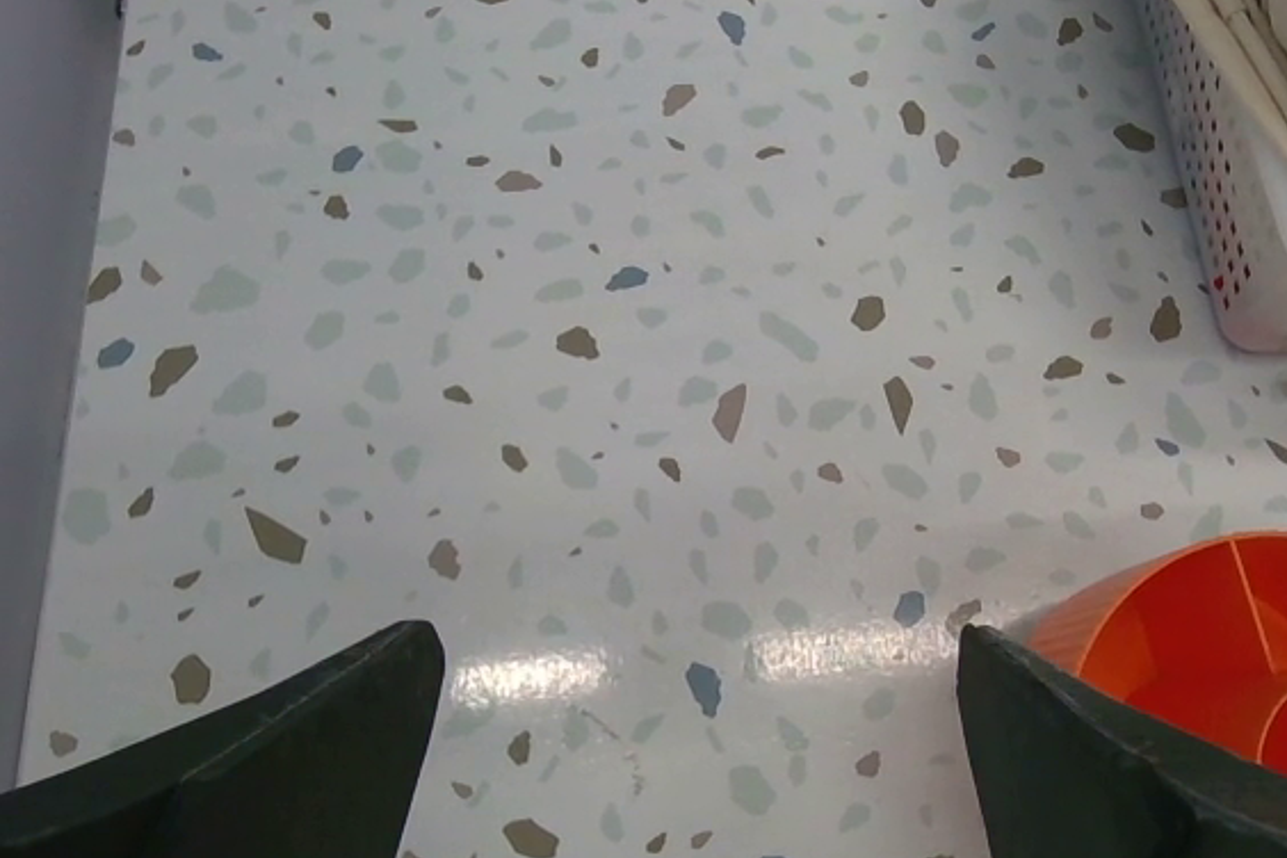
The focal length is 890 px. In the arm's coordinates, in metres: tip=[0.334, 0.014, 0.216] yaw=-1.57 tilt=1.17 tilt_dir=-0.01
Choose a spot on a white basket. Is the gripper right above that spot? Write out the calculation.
White basket: at (1285, 293)
Going straight down, the gripper lands at: (698, 727)
Offset right in the image ≈ 0.222 m
Offset up in the image ≈ 0.157 m
Image right, in the arm's axes = (cos(yaw), sin(yaw)) = (cos(-1.57), sin(-1.57)) = (0.001, -1.000)
Image up, in the arm's axes = (-sin(yaw), cos(yaw)) = (1.000, 0.001)
Move = offset right × image right + offset up × image up = 0.222 × (0.001, -1.000) + 0.157 × (1.000, 0.001) = (0.157, -0.222) m
New position = tip + move = (0.334, 0.014) + (0.157, -0.222) = (0.491, -0.208) m
Distance to move = √(0.157² + (-0.222)²) = 0.272 m
Lined up (within 0.02 m)? 0.272 ≥ 0.02, so no
